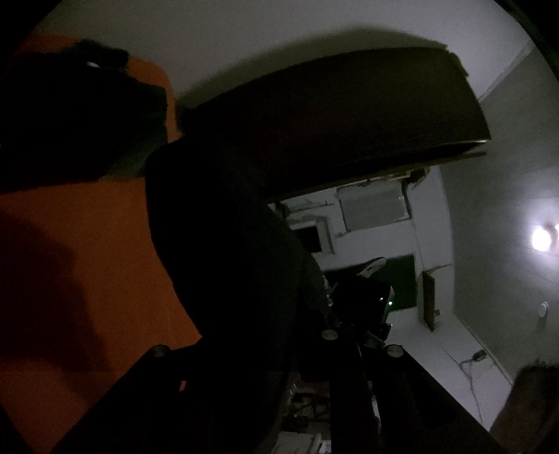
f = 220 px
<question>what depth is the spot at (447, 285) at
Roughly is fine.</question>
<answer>244cm</answer>
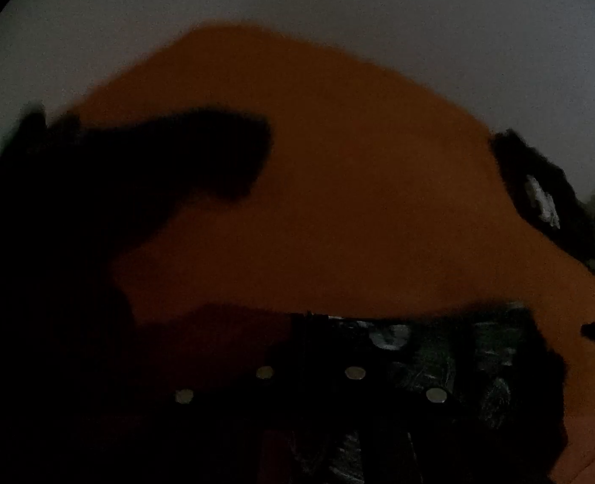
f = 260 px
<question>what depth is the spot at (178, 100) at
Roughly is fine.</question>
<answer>31cm</answer>
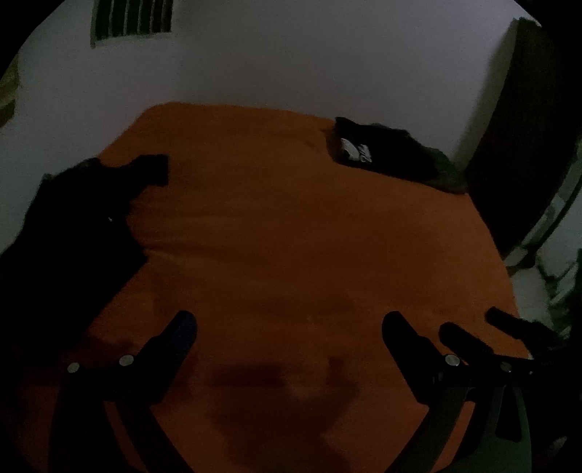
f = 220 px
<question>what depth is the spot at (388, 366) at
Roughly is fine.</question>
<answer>29cm</answer>
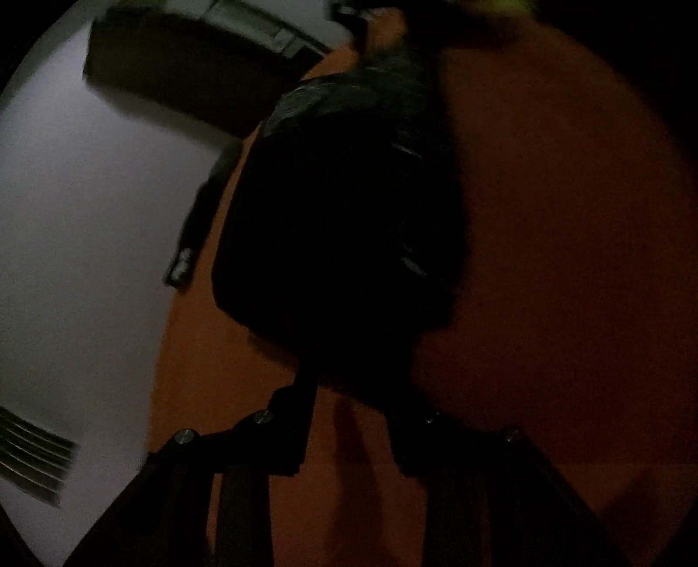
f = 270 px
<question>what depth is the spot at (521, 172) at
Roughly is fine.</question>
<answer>9cm</answer>
